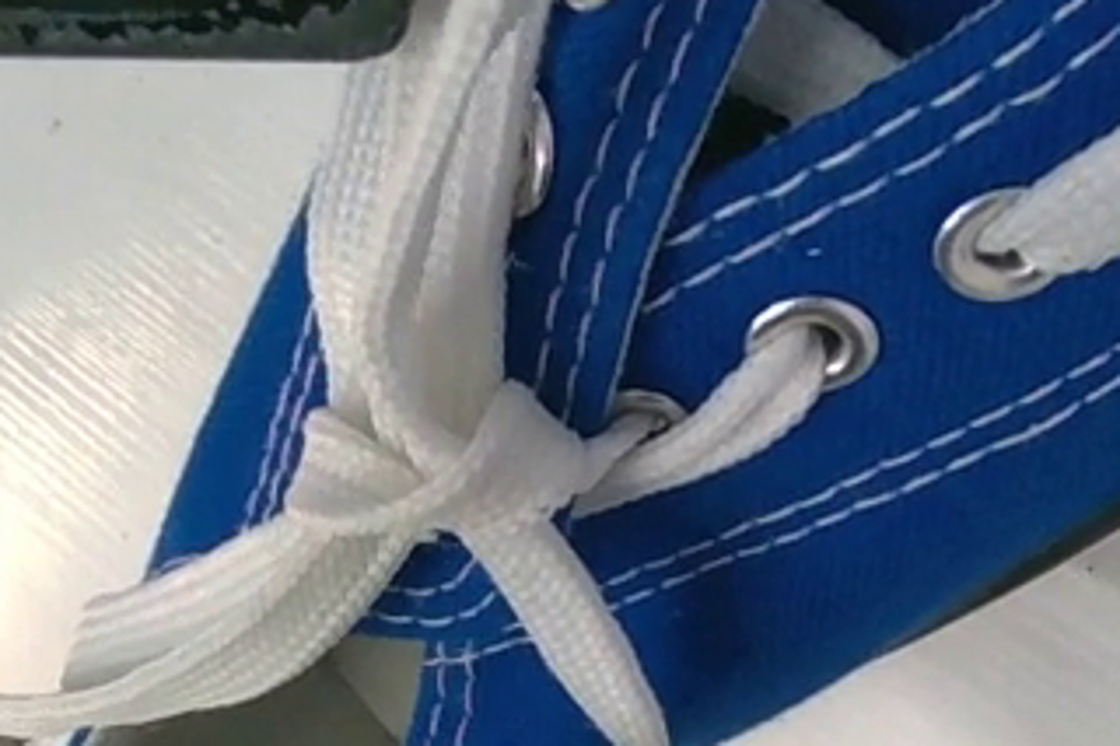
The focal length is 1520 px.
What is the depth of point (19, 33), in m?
0.10
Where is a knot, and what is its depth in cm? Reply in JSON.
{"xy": [362, 492], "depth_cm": 11.7}
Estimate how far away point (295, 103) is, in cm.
20.5
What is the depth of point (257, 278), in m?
0.23
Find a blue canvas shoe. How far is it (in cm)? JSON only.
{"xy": [971, 113], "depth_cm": 10.0}
